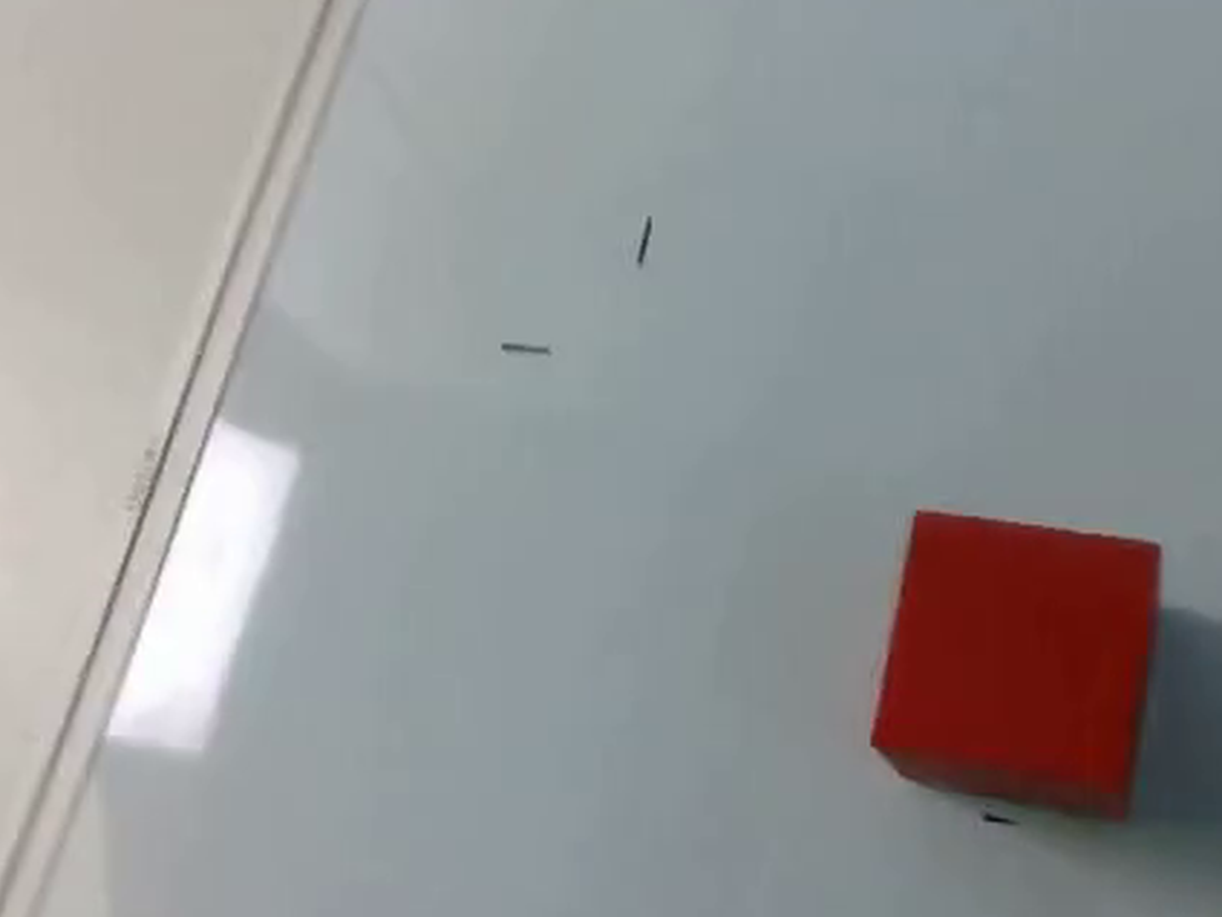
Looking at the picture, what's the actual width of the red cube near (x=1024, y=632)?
4.9 centimeters
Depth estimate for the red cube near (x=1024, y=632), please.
33.7 centimeters
